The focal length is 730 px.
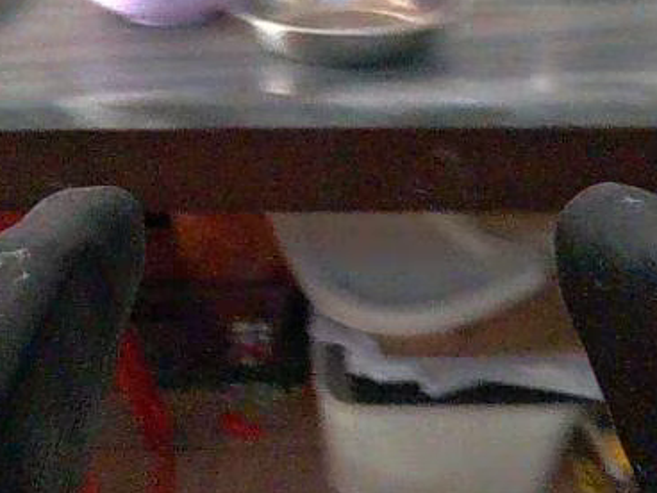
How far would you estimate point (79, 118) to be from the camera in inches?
14.55

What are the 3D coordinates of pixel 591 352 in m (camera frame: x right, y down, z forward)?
(0.033, 0.013, 0.094)

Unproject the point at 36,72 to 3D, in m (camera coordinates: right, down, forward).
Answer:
(-0.173, -0.103, 0.415)

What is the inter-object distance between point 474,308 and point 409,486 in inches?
10.63

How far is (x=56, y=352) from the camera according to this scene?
70 millimetres

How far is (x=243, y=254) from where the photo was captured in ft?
3.21

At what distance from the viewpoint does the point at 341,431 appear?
89.1 cm

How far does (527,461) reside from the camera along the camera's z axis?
0.93m

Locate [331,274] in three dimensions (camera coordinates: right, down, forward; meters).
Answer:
(0.001, 0.033, 0.901)

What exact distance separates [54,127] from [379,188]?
0.17 metres

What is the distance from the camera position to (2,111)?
37.7cm

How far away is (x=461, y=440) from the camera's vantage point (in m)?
0.90

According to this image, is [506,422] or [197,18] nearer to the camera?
[197,18]

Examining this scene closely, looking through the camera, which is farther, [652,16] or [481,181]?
[652,16]

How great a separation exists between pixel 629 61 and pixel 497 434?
58.0cm

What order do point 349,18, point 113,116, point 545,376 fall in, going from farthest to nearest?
point 545,376, point 349,18, point 113,116

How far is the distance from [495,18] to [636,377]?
0.43 m

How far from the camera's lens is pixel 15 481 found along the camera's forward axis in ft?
0.21

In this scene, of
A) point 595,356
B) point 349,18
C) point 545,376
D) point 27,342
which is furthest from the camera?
point 545,376

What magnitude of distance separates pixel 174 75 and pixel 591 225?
349 mm

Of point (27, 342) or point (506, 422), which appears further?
point (506, 422)

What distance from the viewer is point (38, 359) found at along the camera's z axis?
0.217 ft

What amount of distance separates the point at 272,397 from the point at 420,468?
277mm
